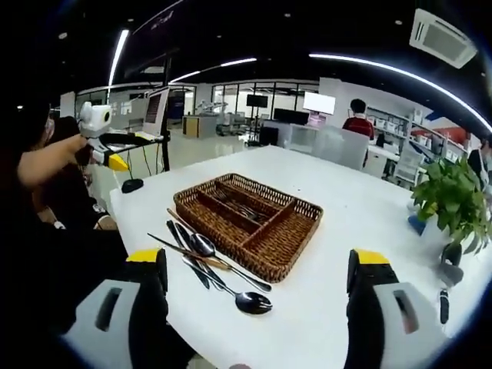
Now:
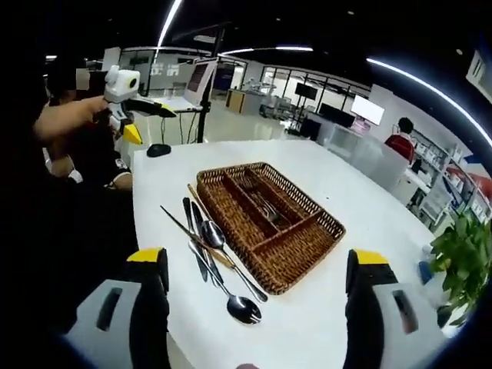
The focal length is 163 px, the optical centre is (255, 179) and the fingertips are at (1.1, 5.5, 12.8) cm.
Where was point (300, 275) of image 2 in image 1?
[294, 259]
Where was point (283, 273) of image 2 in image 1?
[277, 261]
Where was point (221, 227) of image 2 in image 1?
[208, 237]
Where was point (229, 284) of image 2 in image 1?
[231, 284]
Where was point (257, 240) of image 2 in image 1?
[244, 238]
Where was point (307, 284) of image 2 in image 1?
[303, 267]
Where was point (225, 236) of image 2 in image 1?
[214, 243]
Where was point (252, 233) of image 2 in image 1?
[237, 235]
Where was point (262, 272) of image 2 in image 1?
[257, 264]
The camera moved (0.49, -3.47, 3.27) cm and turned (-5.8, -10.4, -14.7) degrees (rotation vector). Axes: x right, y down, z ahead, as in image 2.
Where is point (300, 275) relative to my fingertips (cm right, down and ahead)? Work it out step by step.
Match in image 1: (294, 259)
Lens distortion: too large to triangulate
Depth by eye ≈ 26.4 cm
Right of the camera ≈ 8.8 cm
Down from the camera ≈ 18.6 cm
Offset = (right, down, depth) − fingertips = (8.8, 18.6, 26.4) − (1.1, 5.5, 12.8) = (7.7, 13.1, 13.6) cm
Between the fingers? no
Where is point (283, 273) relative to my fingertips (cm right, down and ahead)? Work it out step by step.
Match in image 1: (277, 261)
Lens distortion: too large to triangulate
Depth by eye ≈ 29.0 cm
Right of the camera ≈ 5.8 cm
Down from the camera ≈ 19.4 cm
Offset = (right, down, depth) − fingertips = (5.8, 19.4, 29.0) − (1.1, 5.5, 12.8) = (4.7, 13.9, 16.2) cm
Between the fingers? no
